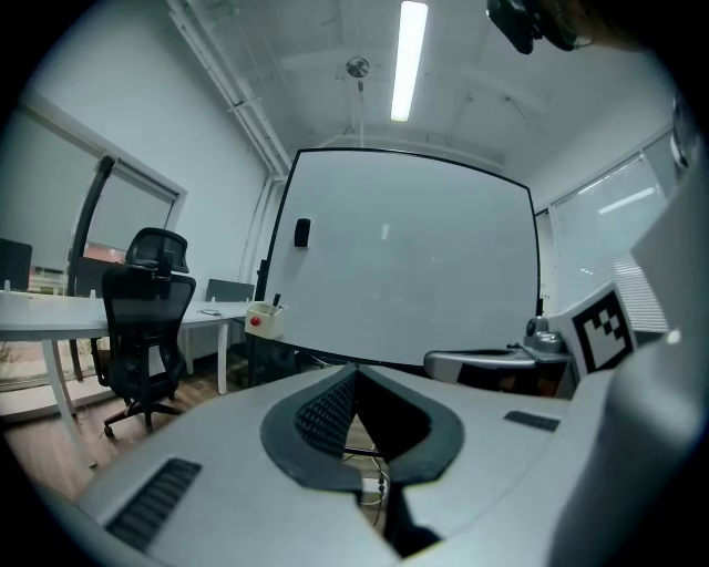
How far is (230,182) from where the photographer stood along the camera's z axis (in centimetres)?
159.1

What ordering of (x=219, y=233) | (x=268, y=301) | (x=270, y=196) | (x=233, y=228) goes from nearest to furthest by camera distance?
1. (x=268, y=301)
2. (x=219, y=233)
3. (x=233, y=228)
4. (x=270, y=196)

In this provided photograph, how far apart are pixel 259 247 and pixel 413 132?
2961 millimetres

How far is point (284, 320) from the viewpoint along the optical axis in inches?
22.93

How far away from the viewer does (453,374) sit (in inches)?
5.00

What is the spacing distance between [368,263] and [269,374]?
159.6cm

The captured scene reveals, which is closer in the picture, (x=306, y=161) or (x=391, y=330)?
(x=391, y=330)

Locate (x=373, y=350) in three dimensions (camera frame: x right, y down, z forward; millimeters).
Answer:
(69, 236, 567)

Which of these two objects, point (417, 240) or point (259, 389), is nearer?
point (259, 389)

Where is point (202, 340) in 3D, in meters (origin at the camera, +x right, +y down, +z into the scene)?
(-1.701, 0.634, 1.436)

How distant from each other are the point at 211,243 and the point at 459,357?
7.554 feet

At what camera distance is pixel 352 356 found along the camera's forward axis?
1.875 feet

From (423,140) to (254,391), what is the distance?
329.4 centimetres

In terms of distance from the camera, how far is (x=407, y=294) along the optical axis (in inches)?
22.48

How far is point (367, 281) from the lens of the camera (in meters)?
0.587

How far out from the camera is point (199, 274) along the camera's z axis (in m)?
1.456

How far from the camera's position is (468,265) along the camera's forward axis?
559 millimetres

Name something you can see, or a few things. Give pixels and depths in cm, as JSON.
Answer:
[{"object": "whiteboard marker", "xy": [276, 301], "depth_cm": 58.0}]
